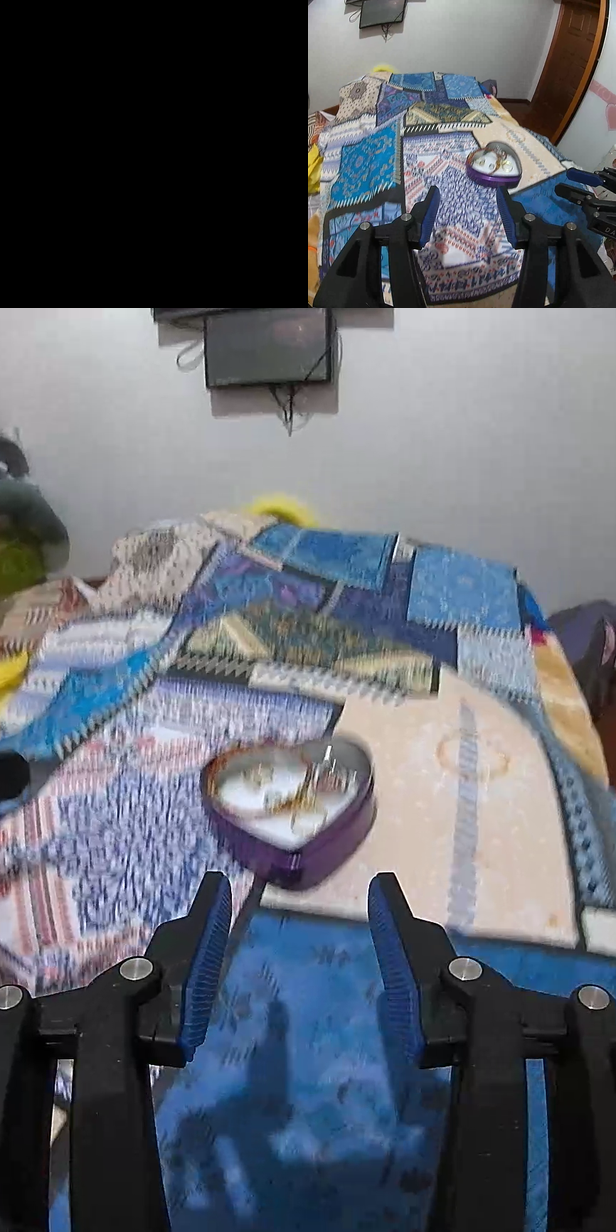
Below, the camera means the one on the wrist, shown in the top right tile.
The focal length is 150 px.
What depth would a depth sensor at the camera report for the wooden door located at (569, 63)?
Roughly 123.4 centimeters.
Please compare the purple heart-shaped tin located at (493, 175) and the patterned bedspread located at (373, 151) and say which is nearer to the camera.
The purple heart-shaped tin.
How wide is the purple heart-shaped tin located at (493, 175) from the gripper's point of view?
Roughly 9.8 centimeters.
